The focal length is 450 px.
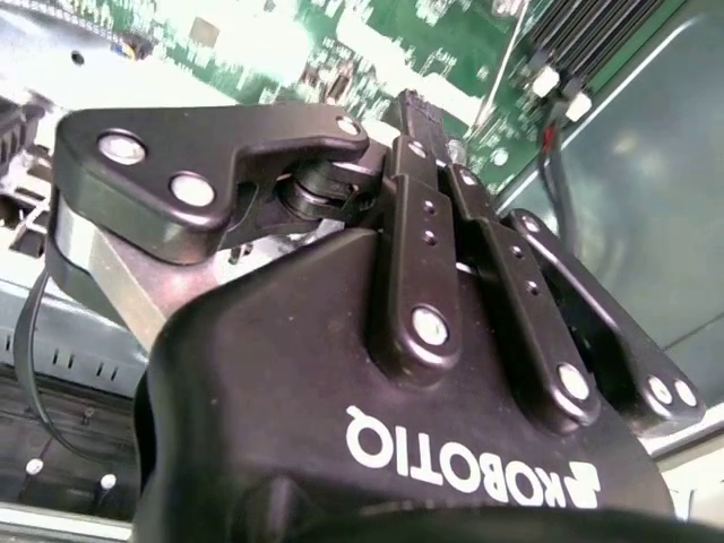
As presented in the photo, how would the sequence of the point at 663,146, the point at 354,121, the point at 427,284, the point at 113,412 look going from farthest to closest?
the point at 113,412 → the point at 663,146 → the point at 354,121 → the point at 427,284

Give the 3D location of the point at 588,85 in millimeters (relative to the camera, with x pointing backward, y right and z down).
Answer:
(-202, 103, -84)

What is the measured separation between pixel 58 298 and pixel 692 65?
10.41 inches

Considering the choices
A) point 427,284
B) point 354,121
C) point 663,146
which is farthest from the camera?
point 663,146

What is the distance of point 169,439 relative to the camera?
49mm

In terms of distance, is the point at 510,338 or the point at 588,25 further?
the point at 588,25

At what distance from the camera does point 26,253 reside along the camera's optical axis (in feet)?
0.568

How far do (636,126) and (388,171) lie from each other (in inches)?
5.45

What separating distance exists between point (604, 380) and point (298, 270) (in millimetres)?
65

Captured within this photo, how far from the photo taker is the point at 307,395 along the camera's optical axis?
0.178 ft

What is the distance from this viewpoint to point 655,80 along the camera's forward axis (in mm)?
184

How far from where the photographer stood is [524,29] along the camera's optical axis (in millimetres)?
188

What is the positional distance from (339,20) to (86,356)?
0.183 m

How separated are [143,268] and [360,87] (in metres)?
0.163

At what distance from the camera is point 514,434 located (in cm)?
6.5

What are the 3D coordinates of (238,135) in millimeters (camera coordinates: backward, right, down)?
(-85, -23, -26)

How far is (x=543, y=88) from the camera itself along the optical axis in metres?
0.187

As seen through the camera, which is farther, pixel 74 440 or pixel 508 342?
pixel 74 440

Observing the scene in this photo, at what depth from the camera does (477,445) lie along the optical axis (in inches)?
2.38

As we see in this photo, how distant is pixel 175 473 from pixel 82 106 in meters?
0.235

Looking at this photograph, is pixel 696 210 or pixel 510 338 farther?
pixel 696 210

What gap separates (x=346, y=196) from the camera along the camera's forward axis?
0.108m

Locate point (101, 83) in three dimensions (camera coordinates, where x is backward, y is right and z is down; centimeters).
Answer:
(-21.3, -12.5, -9.0)
